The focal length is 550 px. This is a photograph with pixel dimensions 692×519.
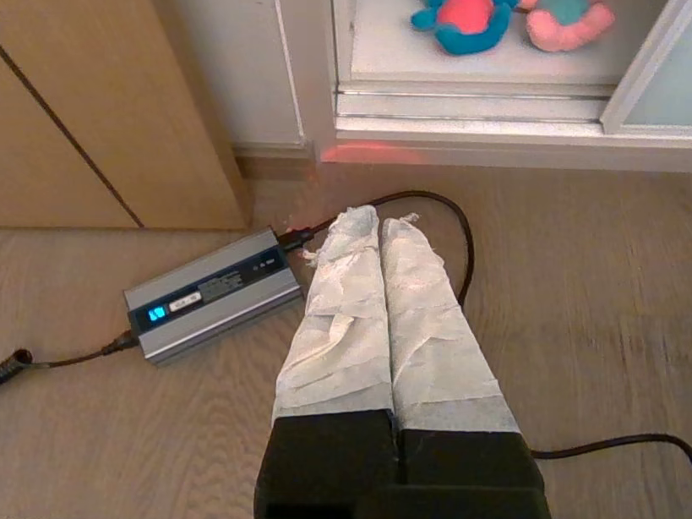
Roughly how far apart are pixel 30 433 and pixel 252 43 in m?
0.59

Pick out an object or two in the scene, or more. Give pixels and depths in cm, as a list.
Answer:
- grey power adapter [212,292]: 74.3 cm
- floor [624,296]: 78.0 cm

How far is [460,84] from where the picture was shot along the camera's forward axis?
0.84m

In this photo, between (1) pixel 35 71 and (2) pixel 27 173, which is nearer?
(1) pixel 35 71

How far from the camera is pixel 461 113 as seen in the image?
0.83m

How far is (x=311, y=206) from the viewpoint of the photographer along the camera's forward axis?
2.794 ft

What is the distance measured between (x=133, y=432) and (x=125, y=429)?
1.3 cm

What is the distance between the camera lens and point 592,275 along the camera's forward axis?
0.79 metres

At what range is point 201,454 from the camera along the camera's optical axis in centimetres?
71.3

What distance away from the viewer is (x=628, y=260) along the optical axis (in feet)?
2.63

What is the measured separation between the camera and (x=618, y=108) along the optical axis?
76.4 centimetres

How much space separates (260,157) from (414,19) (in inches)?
12.50

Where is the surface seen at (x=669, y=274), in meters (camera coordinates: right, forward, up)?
(0.452, 0.792, -0.020)

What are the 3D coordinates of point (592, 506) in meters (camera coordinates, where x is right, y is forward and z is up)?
(0.293, 0.674, -0.295)

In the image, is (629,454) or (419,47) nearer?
(629,454)

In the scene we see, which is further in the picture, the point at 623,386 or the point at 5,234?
the point at 5,234

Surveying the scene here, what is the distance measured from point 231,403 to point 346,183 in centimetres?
37.3

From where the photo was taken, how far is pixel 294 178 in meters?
0.87
